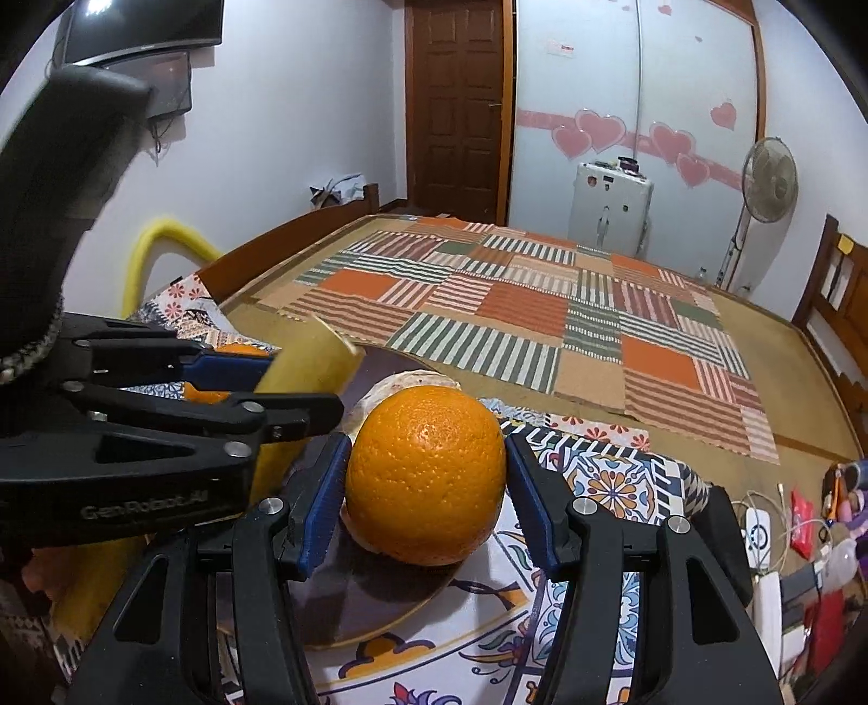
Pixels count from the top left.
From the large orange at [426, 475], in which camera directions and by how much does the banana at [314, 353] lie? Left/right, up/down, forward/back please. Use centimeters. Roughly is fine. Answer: left by 5 centimeters; up by 3 centimeters; forward by 5 centimeters
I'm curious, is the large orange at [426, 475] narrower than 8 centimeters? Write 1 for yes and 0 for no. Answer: 1
